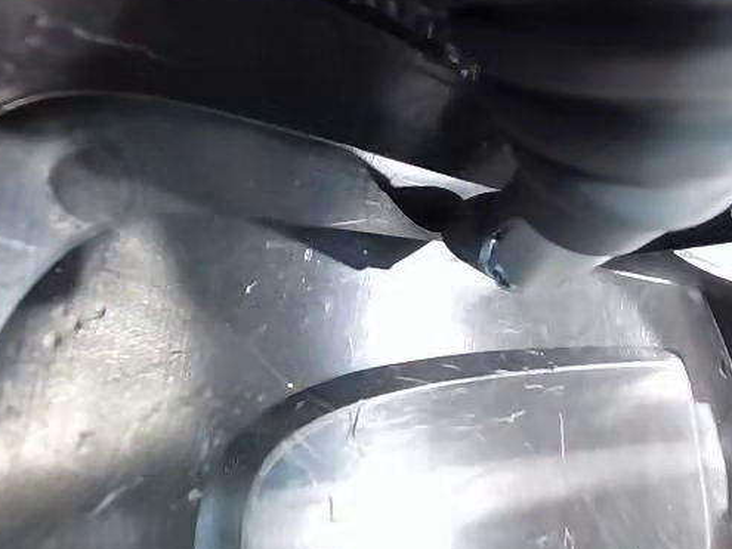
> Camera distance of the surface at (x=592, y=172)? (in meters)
Roughly 0.067 m from the viewpoint.
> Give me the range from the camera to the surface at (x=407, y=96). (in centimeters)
The surface at (x=407, y=96) sits about 10.7 cm away.
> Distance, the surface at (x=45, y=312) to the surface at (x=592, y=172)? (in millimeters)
My estimate is 96 mm.
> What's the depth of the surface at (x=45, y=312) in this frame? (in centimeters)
Roughly 8.6 cm from the viewpoint.
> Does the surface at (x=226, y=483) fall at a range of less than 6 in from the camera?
yes
